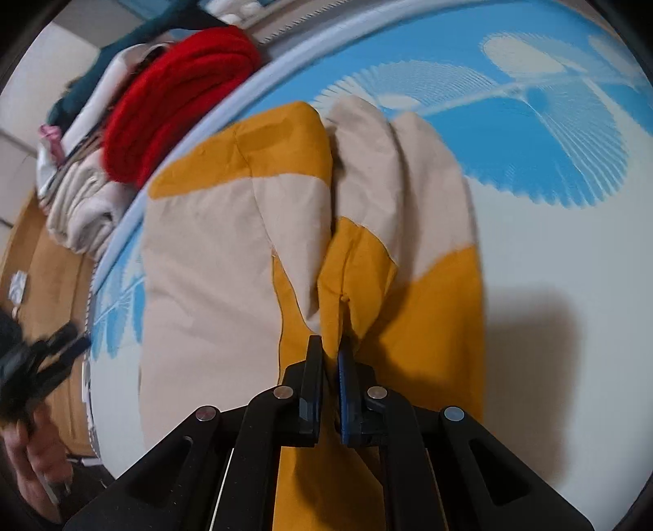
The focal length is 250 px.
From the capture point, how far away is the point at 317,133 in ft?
0.538

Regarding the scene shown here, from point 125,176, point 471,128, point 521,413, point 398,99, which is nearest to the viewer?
point 521,413

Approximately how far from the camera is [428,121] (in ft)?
0.601

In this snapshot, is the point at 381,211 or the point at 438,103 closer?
the point at 381,211

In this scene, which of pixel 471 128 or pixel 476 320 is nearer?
pixel 476 320

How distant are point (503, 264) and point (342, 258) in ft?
0.327

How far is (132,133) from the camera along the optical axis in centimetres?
45.8

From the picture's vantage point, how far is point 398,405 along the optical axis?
0.237 feet

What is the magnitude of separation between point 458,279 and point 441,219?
1.68 inches

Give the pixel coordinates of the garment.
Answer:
[229,286]

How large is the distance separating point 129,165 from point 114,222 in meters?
0.230

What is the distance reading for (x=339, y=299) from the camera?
125 mm

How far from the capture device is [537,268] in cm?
11.3

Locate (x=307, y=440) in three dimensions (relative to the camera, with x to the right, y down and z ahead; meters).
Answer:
(-0.006, 0.050, 0.066)

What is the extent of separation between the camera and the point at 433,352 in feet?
0.411

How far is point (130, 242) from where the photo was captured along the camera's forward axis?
57.5 centimetres

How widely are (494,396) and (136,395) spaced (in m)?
0.503

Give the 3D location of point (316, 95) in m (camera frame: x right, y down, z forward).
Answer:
(-0.016, -0.255, 0.288)
